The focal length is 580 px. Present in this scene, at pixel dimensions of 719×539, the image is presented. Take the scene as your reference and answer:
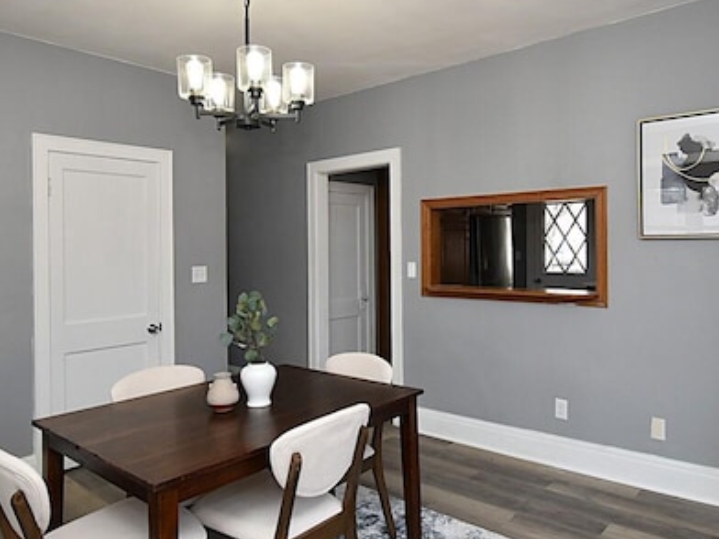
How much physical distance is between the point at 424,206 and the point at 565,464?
1895 millimetres

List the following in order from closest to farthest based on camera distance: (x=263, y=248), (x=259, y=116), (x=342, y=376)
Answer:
(x=259, y=116)
(x=342, y=376)
(x=263, y=248)

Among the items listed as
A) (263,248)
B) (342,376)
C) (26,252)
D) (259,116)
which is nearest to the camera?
(259,116)

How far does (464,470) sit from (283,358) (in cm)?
216

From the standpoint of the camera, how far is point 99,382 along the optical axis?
12.2ft

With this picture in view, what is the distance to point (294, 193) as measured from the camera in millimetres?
4966

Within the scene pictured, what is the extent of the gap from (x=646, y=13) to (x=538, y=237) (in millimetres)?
1363

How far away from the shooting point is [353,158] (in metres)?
4.51

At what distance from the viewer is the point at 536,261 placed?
140 inches

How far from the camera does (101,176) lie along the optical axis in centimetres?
370

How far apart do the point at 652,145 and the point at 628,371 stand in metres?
1.25

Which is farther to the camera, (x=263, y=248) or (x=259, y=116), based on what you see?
(x=263, y=248)

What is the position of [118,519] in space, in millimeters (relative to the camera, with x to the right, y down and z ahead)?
(-789, 817, 1936)

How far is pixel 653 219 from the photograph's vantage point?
309cm

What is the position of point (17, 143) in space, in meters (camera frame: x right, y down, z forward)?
(-1.98, -0.73, 3.34)

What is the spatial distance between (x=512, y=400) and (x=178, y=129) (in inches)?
116

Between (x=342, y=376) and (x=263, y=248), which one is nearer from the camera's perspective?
(x=342, y=376)

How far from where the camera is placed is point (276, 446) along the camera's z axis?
1704mm

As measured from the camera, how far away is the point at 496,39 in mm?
3445

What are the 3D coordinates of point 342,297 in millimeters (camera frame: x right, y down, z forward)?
(-158, 255, 5333)

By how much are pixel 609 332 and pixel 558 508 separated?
39.7 inches

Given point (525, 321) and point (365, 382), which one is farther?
point (525, 321)

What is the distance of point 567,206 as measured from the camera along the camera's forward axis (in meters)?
3.44
